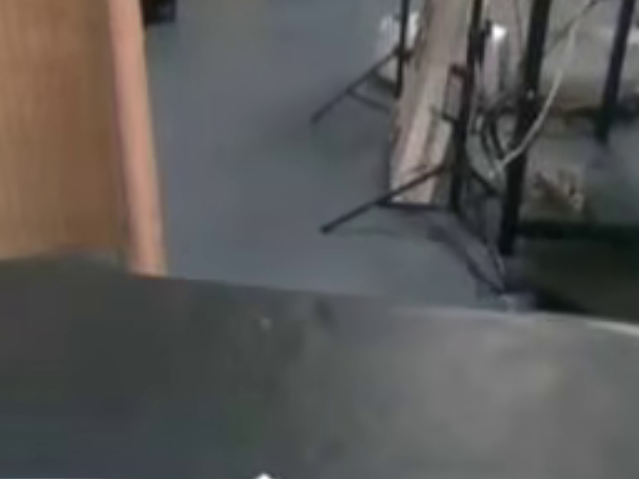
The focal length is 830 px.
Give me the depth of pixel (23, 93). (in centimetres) 183.1 centimetres
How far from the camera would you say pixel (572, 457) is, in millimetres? 374 millimetres
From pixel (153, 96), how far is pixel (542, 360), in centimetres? 339.8 centimetres
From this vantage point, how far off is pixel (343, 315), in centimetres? 47.4 centimetres
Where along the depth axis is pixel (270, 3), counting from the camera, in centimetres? 530.0 centimetres
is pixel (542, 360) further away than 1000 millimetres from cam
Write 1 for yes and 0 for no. 0
